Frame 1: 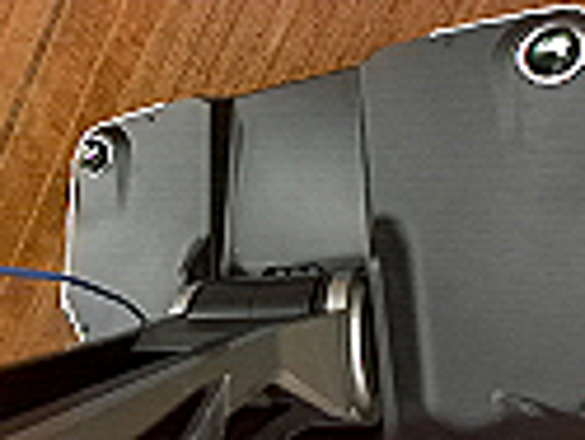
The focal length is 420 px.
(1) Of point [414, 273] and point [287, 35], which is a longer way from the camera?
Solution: Point [287, 35]
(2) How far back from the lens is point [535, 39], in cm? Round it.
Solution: Roughly 37 centimeters
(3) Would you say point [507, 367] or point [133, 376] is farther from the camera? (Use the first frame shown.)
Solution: Point [507, 367]
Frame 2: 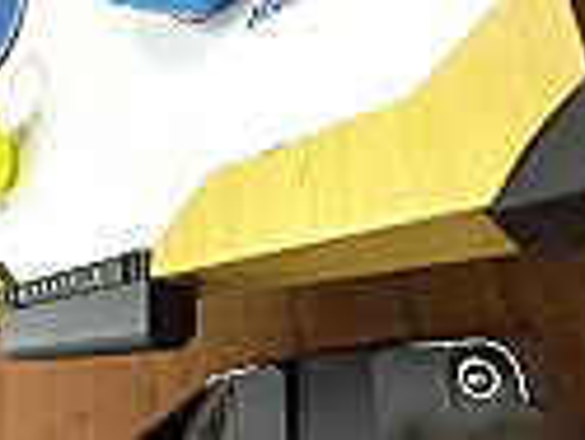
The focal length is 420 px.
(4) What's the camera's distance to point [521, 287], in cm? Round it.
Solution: Roughly 84 centimeters
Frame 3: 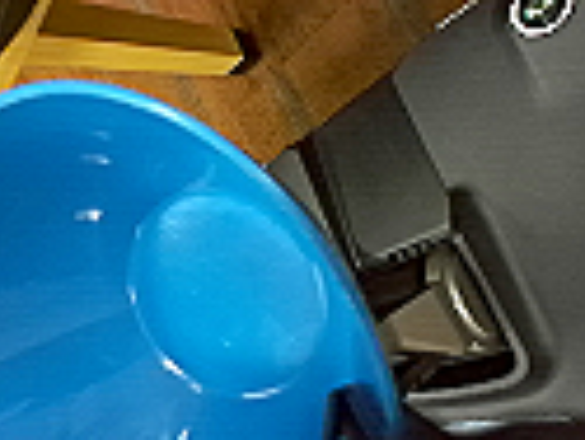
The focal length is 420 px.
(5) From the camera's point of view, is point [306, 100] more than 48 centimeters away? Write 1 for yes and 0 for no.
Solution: 1
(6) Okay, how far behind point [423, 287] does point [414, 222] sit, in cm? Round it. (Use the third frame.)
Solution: Roughly 13 centimeters
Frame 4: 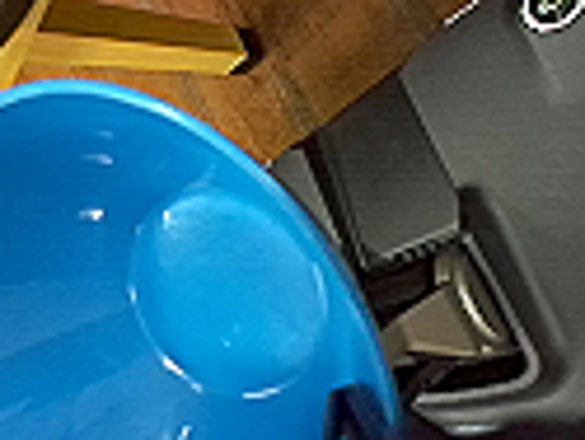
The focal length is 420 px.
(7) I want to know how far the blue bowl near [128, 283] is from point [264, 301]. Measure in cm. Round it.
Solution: Roughly 7 centimeters
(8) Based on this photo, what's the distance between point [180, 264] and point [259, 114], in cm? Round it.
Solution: Roughly 91 centimeters
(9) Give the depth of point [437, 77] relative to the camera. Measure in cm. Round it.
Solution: Roughly 50 centimeters
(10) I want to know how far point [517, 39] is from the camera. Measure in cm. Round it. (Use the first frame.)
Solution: Roughly 38 centimeters
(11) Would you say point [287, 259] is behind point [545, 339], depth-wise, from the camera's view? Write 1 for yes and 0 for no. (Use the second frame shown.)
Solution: 0
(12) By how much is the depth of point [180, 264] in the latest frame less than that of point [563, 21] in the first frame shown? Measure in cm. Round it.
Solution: 18 centimeters
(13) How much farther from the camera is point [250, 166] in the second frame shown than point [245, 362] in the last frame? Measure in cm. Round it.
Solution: 10 centimeters
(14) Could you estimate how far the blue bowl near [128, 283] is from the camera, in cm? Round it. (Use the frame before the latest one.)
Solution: Roughly 19 centimeters
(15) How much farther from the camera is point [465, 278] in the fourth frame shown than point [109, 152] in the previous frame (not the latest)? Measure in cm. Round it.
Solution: 28 centimeters
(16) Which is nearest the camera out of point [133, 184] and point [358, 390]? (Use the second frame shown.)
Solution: Point [133, 184]
